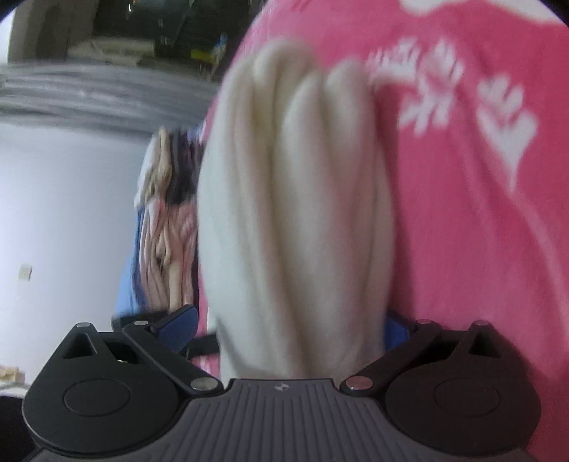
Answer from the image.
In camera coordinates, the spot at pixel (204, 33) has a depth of 90.4 inches.
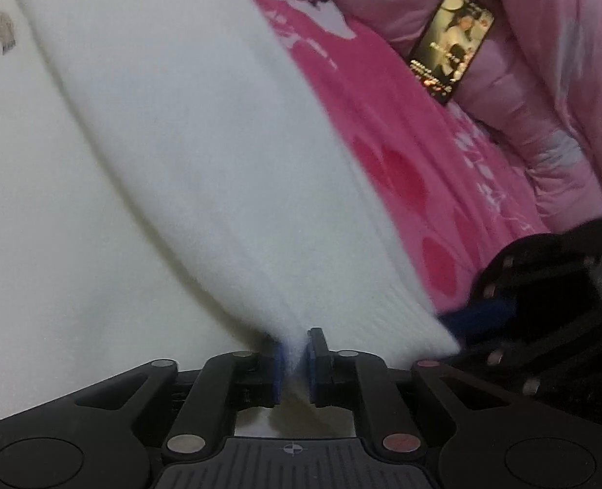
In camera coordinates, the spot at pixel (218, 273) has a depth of 5.4 inches.
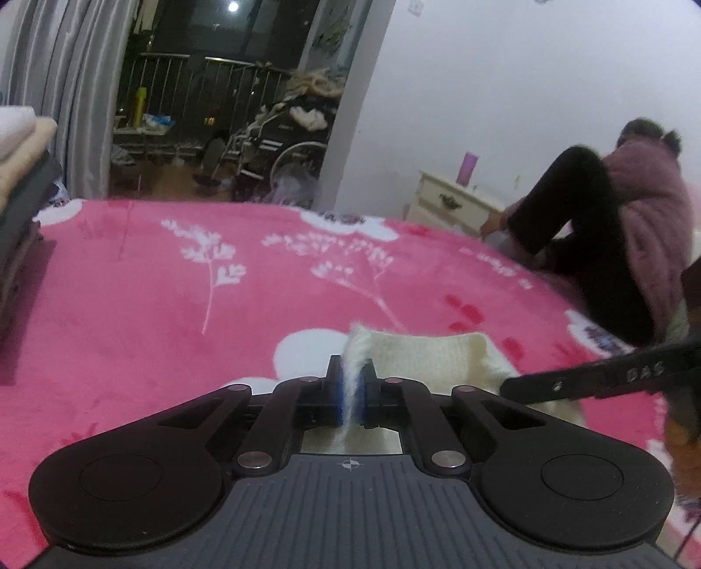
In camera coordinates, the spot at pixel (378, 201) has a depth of 67.6 inches.
